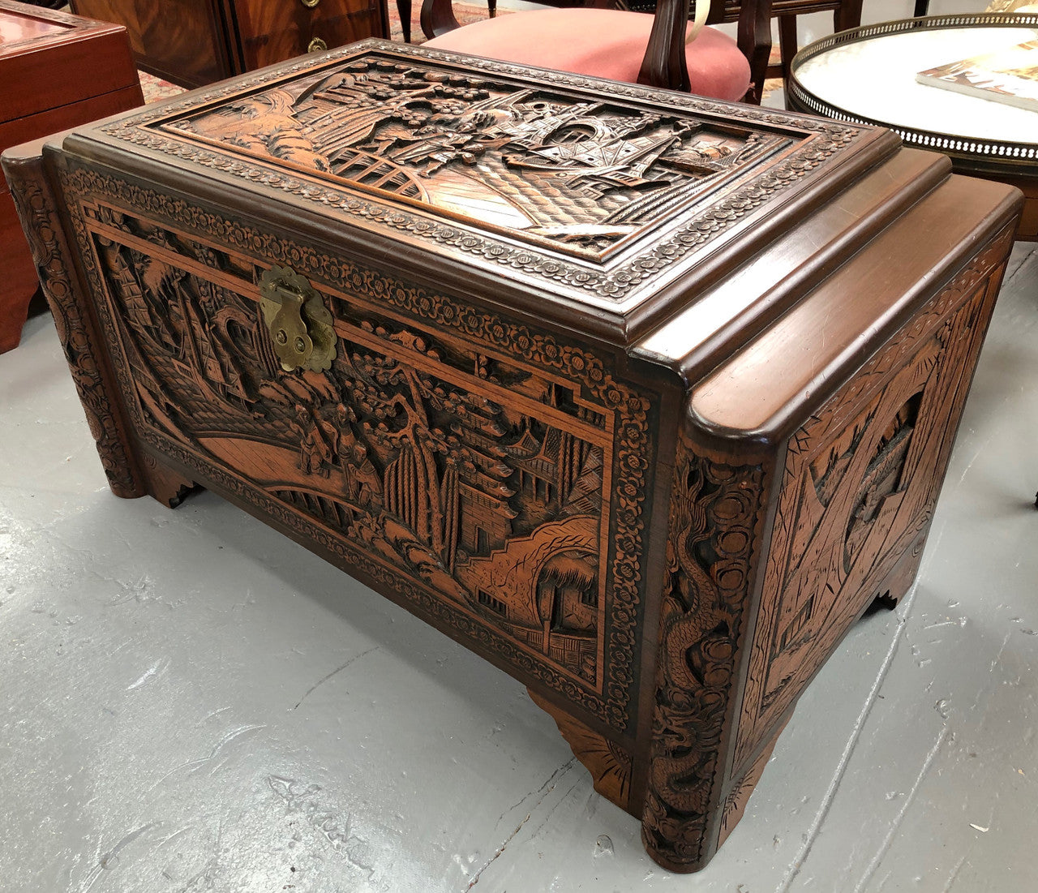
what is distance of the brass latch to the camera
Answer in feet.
Approximately 4.8 feet.
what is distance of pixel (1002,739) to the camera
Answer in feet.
Approximately 5.1 feet.
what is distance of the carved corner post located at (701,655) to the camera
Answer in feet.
Approximately 4.2 feet.
